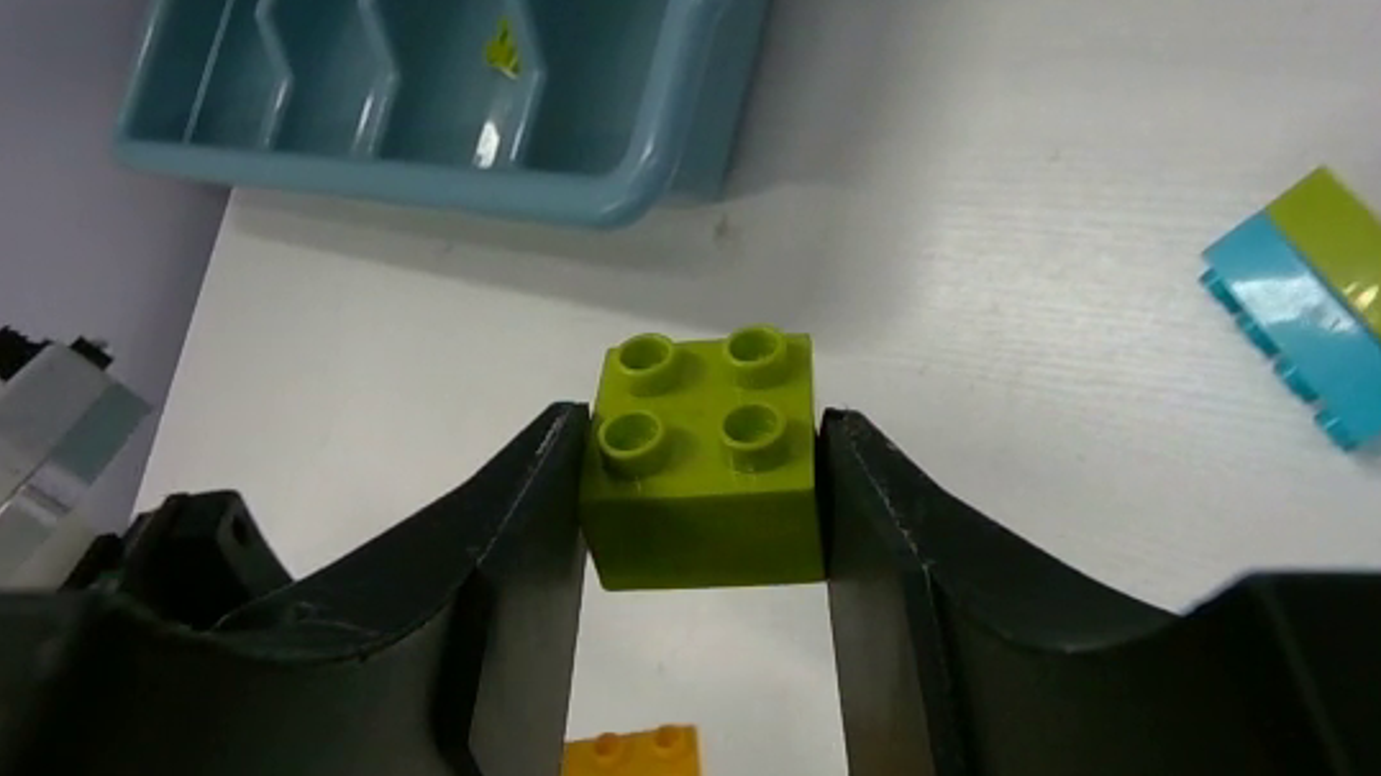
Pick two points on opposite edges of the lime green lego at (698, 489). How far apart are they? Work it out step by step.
True size ≈ 3.5 cm
Opposite edges: (690, 342), (704, 587)
Size in the image = √((704 − 690)² + (587 − 342)²) = 245 px
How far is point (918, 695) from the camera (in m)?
0.075
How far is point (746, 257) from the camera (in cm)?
41.8
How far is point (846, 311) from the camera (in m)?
0.382
